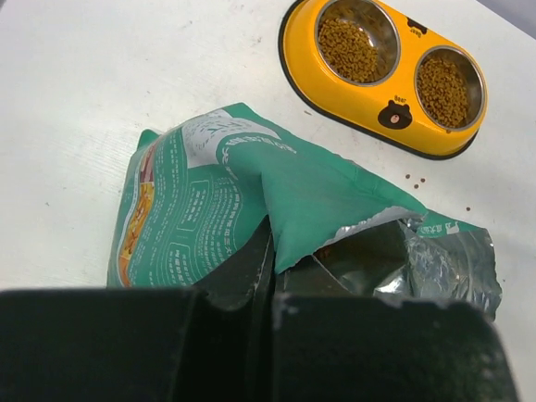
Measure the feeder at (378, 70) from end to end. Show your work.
Actual size ≈ 35.1 cm
Edge pixels: (282, 23), (481, 122)
Apparent size = √((481 - 282)² + (122 - 23)²) = 222 px
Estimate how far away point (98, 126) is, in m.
0.441
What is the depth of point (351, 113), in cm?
54.1
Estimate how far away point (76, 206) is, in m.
0.424
